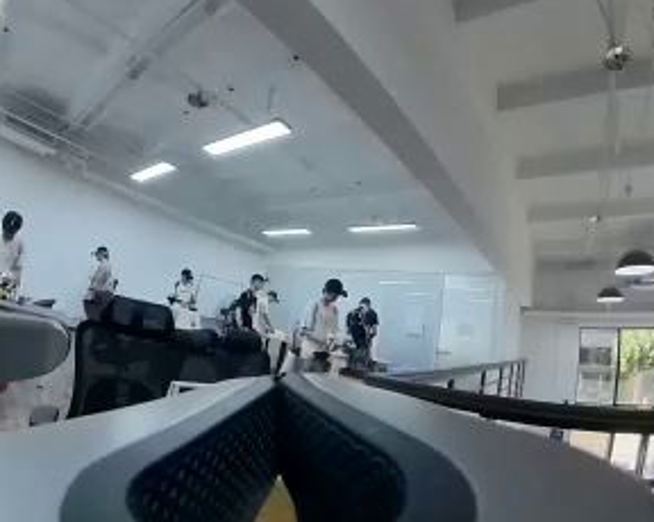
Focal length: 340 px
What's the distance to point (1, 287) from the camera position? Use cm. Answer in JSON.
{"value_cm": 229}
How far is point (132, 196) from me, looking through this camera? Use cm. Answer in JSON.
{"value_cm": 534}
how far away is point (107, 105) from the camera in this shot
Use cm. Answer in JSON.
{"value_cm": 356}
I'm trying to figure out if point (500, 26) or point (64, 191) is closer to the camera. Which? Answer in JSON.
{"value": "point (500, 26)"}
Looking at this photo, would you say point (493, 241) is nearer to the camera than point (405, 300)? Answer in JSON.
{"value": true}
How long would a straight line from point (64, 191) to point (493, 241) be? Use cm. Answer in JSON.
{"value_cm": 610}
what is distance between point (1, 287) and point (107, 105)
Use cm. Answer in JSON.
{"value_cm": 263}
